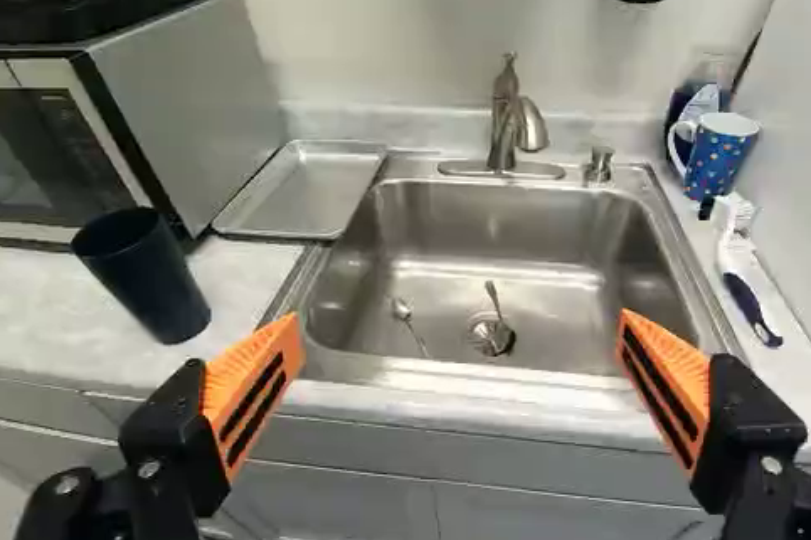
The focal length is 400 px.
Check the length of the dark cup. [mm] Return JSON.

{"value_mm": 169}

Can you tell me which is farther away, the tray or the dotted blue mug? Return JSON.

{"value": "tray"}

